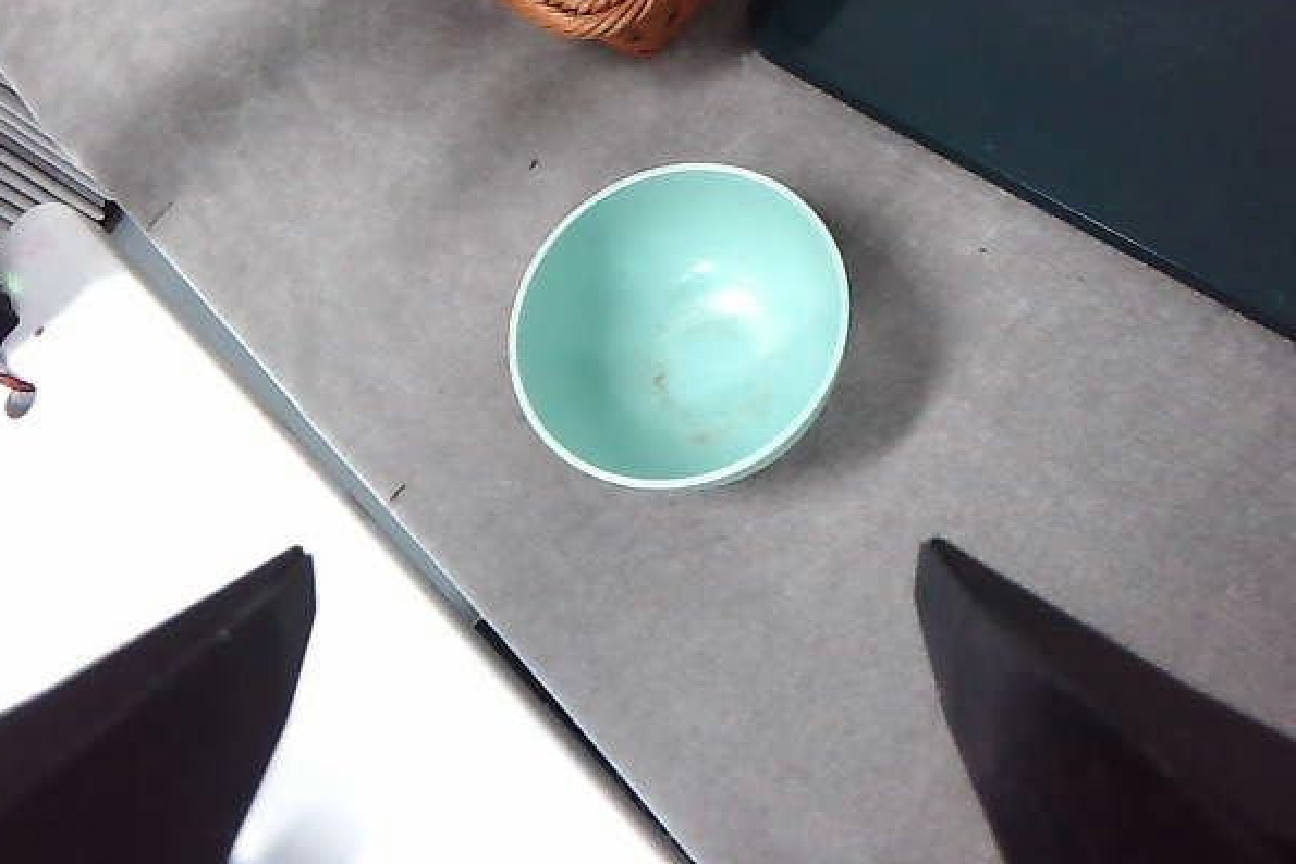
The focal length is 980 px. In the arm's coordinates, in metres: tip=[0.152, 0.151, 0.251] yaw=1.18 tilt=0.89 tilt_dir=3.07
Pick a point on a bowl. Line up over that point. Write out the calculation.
Bowl: pixel (682, 307)
Spot straight below the gripper: (870, 728)
Error right in the image: about -0.054 m
Error up in the image: about 0.155 m
Image right, in the arm's axes = (cos(yaw), sin(yaw)) = (cos(1.18), sin(1.18)) = (0.381, 0.925)
Image up, in the arm's axes = (-sin(yaw), cos(yaw)) = (-0.925, 0.381)
Move = error right * image right + error up * image up = -0.054 * (0.381, 0.925) + 0.155 * (-0.925, 0.381) = (-0.164, 0.009) m
Goal = tip + move = (0.152, 0.151) + (-0.164, 0.009) = (-0.012, 0.160) m
Length of the move = sqrt((-0.164)^2 + 0.009^2) = 0.164 m
Already lined up (within 0.02 m)? 0.164 >= 0.02, so no
